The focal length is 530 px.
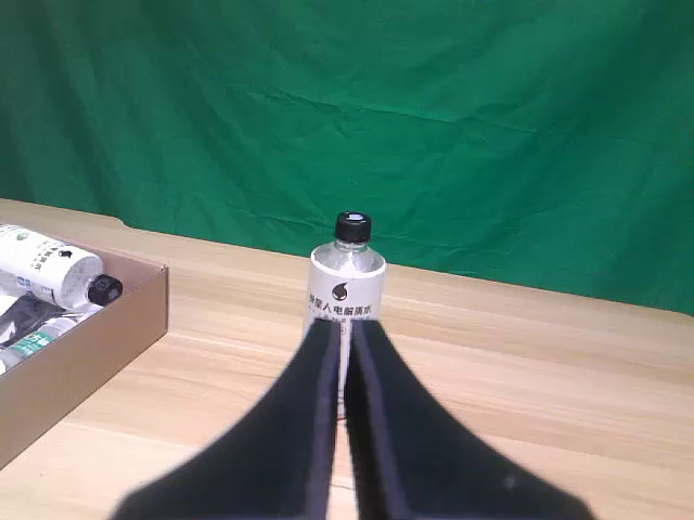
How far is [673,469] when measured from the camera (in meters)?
0.48

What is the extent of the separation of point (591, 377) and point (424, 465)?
1.995 feet

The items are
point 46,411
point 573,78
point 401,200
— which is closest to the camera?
point 46,411

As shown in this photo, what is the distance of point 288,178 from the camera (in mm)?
761

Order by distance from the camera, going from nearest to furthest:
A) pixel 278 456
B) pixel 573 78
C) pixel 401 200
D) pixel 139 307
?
pixel 278 456, pixel 139 307, pixel 573 78, pixel 401 200

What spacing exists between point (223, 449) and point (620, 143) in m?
0.72

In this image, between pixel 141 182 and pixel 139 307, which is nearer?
pixel 139 307

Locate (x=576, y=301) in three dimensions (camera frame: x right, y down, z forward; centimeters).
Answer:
(33.0, 8.8, 76.6)

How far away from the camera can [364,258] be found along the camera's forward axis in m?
0.44

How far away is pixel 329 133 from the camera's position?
0.72 m

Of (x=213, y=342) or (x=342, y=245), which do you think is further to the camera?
(x=213, y=342)

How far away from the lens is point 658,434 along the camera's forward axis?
1.720 feet

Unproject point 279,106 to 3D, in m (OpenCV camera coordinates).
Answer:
(-0.088, -0.180, 0.719)

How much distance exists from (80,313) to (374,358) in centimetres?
50.9

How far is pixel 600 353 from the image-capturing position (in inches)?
25.49

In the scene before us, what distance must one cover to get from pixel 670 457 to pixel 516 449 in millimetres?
147

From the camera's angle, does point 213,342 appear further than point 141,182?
No

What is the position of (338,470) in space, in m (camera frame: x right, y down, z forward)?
(-0.005, 0.188, 0.436)

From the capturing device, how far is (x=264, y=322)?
24.45 inches

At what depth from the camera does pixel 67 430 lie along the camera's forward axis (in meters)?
0.44

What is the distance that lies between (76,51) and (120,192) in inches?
7.97

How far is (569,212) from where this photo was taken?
722 millimetres

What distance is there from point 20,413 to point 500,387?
43.6 cm
